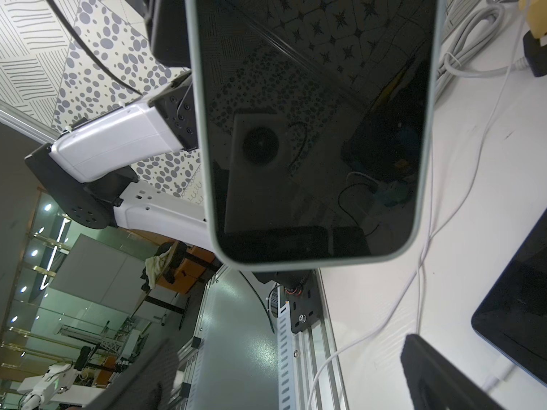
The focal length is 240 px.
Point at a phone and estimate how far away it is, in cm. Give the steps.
Pixel: (308, 127)
Edges: (198, 135), (429, 135)
Apparent size = 429 - 198 = 231 px
Real size ≈ 7.1 cm
Distance from the camera = focal length × real size / apparent size = 240 × 7.1 / 231 = 7.4 cm
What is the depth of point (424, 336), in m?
0.26
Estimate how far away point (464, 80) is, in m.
0.39
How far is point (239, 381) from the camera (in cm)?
49.1
